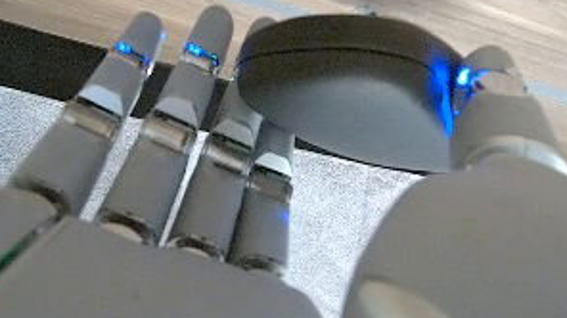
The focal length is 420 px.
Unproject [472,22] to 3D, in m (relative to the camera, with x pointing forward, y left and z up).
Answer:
(0.257, -0.113, 0.077)

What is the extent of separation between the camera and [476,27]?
0.263m

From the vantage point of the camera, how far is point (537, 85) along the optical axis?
1.094ft

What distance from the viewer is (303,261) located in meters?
0.502

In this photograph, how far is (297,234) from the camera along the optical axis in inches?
19.75

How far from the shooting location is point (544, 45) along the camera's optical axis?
0.880 ft

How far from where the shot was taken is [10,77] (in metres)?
0.455

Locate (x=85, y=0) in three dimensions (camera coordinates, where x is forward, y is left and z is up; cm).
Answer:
(35.2, 17.0, 12.5)

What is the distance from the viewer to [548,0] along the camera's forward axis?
220 mm

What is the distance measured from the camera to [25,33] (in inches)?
18.40

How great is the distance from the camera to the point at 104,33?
17.05 inches
